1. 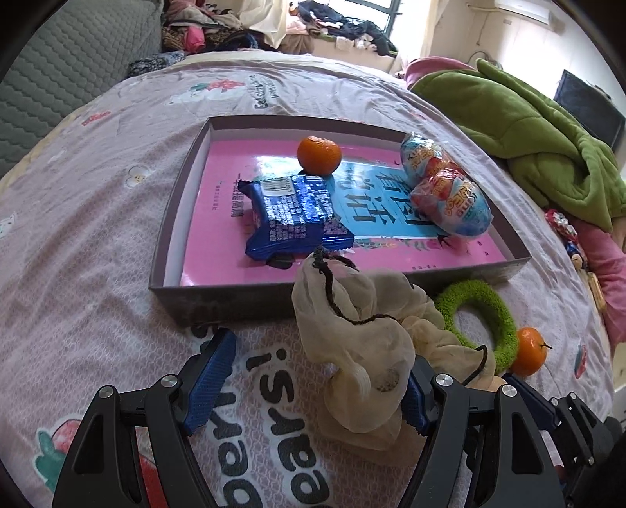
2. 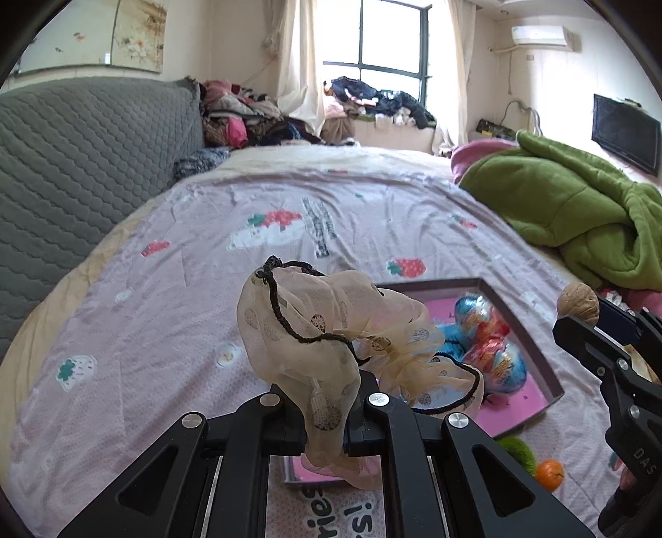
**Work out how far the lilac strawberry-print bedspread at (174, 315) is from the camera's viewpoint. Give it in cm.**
30.4 centimetres

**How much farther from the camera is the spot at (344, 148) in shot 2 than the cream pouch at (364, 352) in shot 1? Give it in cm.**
131.0 centimetres

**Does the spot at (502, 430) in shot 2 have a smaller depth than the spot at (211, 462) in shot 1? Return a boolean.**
False

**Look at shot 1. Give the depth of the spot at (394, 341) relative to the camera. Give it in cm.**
7.4 centimetres

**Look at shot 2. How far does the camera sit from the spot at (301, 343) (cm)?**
6.9 centimetres

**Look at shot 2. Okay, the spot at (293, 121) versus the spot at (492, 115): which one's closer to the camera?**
The spot at (293, 121)

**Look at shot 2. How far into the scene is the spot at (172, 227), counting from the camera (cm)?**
50.3 centimetres

